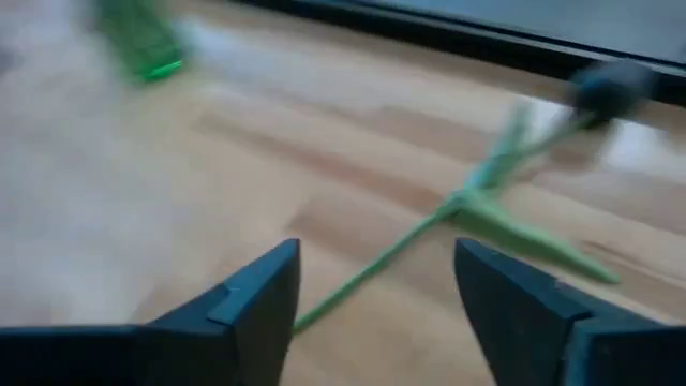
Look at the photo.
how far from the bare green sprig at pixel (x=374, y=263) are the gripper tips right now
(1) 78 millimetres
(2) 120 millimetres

(1) 78 millimetres

